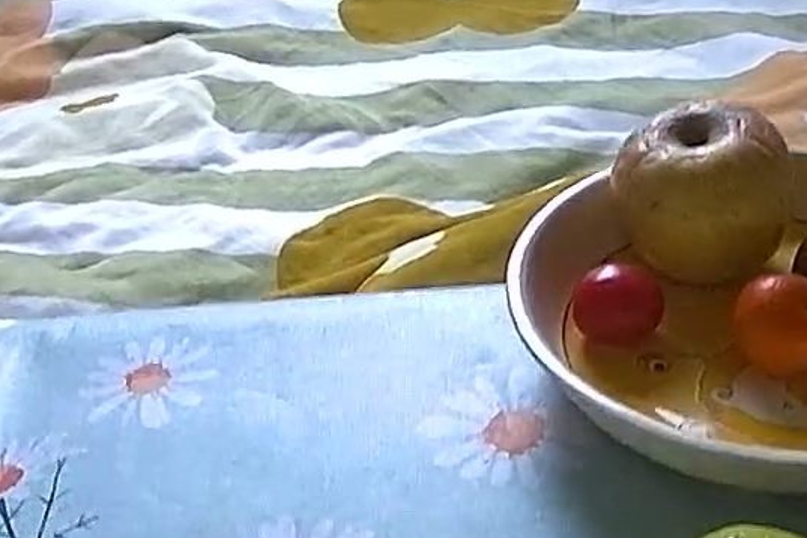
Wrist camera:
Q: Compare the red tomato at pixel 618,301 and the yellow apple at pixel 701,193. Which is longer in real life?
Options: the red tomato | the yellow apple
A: the yellow apple
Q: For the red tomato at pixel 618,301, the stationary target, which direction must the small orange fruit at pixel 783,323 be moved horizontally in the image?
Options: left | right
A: left
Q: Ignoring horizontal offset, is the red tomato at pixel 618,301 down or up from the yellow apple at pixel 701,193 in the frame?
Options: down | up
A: down
